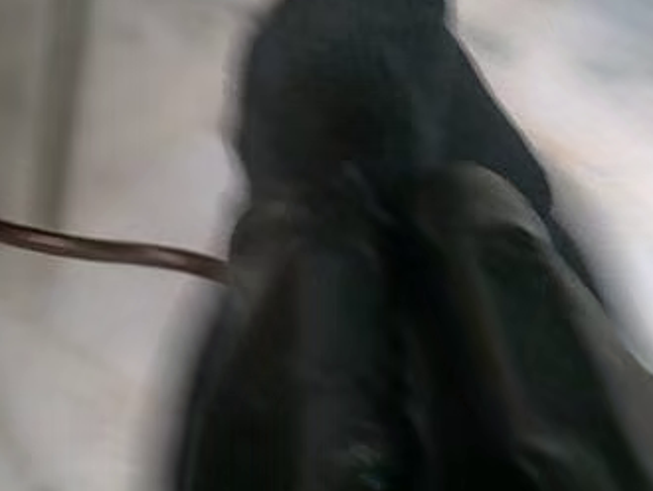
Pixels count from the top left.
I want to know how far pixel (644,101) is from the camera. Measured from the camera, pixel (644,101) is 832 millimeters away.
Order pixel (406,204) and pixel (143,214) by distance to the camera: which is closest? Of pixel (406,204) and pixel (143,214), the shallower in depth is pixel (406,204).
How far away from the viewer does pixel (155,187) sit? The distance from the camera to pixel (155,187) comes out to 870 millimeters.
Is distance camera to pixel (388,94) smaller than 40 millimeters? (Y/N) N
